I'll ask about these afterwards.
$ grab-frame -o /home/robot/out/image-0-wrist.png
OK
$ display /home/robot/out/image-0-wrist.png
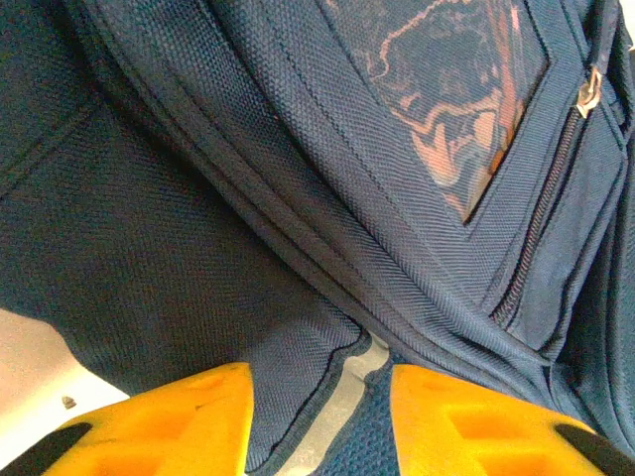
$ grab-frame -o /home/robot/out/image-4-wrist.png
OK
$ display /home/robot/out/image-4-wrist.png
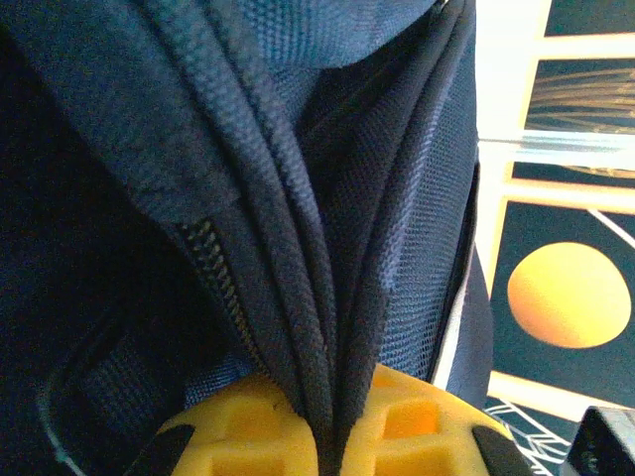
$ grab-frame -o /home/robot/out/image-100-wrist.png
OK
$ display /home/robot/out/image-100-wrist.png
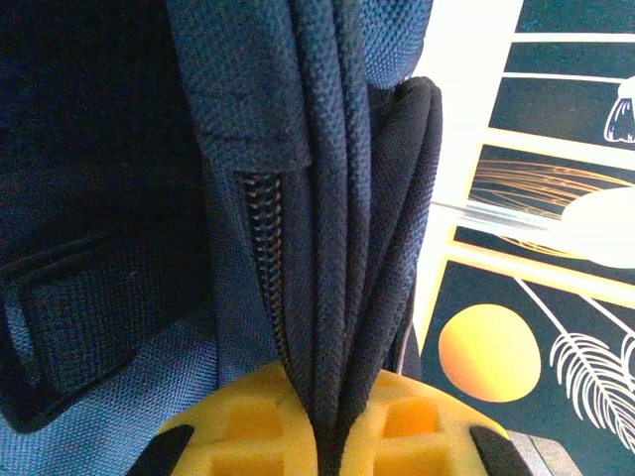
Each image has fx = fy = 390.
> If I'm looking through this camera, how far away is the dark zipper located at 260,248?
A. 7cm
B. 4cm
A.
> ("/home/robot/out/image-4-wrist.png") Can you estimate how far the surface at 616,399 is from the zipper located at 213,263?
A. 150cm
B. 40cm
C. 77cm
C.
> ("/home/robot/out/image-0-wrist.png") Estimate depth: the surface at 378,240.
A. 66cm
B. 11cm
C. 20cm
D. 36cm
B.
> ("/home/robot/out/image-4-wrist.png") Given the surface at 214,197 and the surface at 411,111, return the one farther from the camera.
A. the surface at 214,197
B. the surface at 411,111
B.
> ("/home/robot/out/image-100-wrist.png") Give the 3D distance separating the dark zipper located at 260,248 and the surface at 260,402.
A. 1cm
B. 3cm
B.
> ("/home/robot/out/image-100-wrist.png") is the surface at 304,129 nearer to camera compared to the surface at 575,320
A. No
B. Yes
B.
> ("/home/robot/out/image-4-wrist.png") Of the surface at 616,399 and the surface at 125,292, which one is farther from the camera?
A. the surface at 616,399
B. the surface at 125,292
A.
